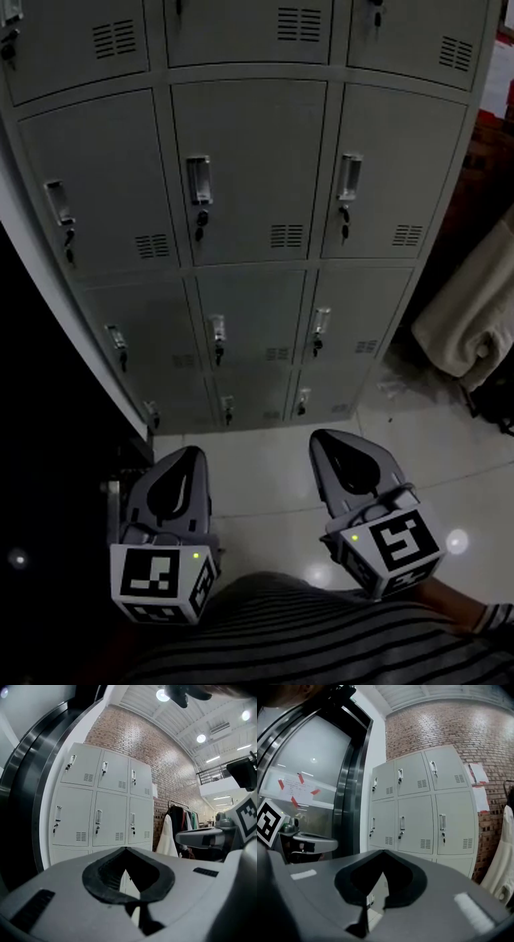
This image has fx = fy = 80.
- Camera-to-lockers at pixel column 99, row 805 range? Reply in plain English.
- The scene depth at the lockers at pixel column 99, row 805 is 53.9 centimeters.
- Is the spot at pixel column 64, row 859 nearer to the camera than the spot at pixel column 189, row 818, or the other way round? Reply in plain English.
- Comparing the spot at pixel column 189, row 818 and the spot at pixel column 64, row 859, the smaller distance from the camera belongs to the spot at pixel column 64, row 859.
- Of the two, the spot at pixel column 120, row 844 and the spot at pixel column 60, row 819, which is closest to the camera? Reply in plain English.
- For the spot at pixel column 120, row 844 versus the spot at pixel column 60, row 819, closer to the camera is the spot at pixel column 60, row 819.
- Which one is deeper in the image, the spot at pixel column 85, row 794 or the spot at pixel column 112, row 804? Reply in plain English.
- When the spot at pixel column 112, row 804 and the spot at pixel column 85, row 794 are compared by camera distance, the farther is the spot at pixel column 112, row 804.
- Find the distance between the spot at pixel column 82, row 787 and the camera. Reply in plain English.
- The range from the camera to the spot at pixel column 82, row 787 is 48.4 centimeters.
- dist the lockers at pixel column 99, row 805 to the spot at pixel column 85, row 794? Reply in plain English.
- The direct distance between the lockers at pixel column 99, row 805 and the spot at pixel column 85, row 794 works out to 12.9 centimeters.
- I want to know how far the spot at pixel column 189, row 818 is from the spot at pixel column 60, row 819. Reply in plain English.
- Between the spot at pixel column 189, row 818 and the spot at pixel column 60, row 819, the distance is 174.5 centimeters.
